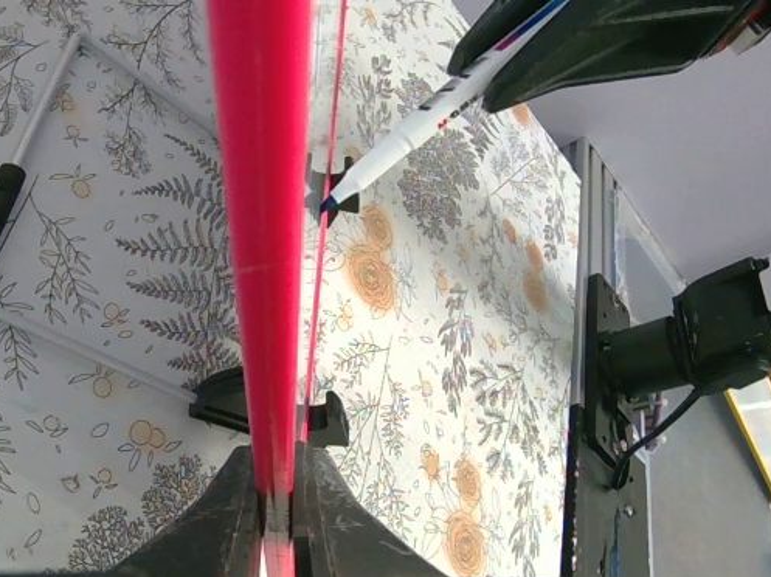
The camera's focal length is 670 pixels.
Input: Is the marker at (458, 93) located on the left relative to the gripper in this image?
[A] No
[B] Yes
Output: [A] No
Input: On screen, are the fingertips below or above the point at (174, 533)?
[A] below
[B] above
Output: [B] above
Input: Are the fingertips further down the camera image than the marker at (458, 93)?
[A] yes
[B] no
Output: [A] yes
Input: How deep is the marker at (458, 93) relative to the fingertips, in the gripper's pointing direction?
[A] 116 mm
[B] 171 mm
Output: [A] 116 mm
